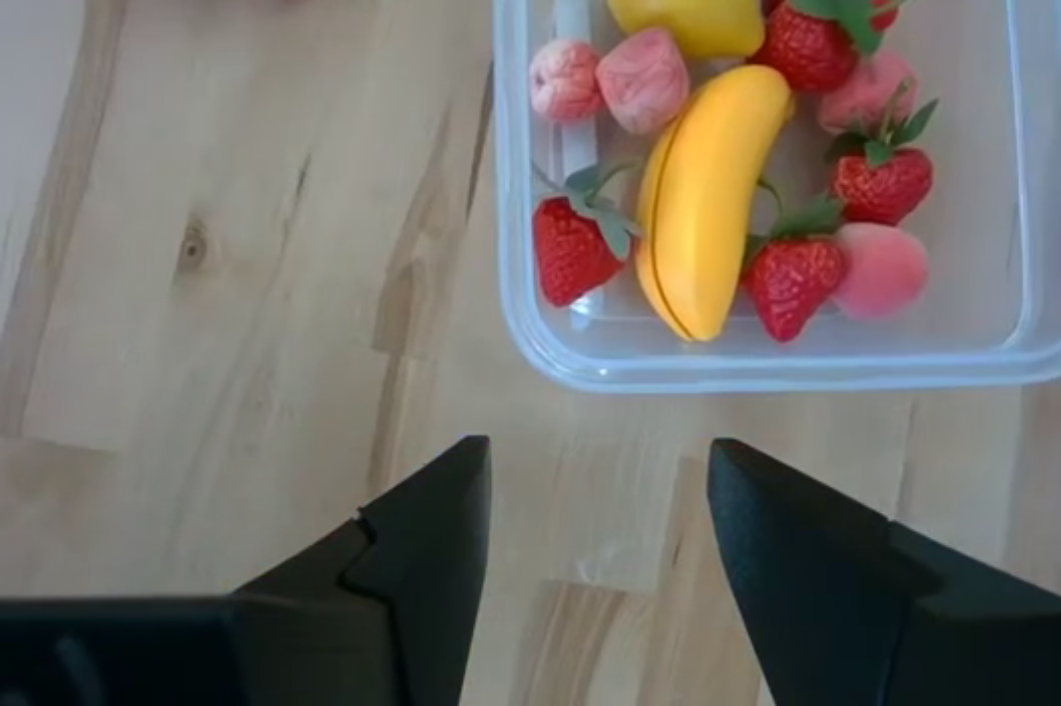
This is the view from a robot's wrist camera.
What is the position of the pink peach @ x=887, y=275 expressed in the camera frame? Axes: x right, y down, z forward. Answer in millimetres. (113, -25, 213)
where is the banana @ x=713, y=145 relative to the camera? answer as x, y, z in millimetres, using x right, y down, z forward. (53, -64, 201)
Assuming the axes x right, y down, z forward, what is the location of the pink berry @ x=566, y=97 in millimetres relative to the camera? (8, -81, 207)
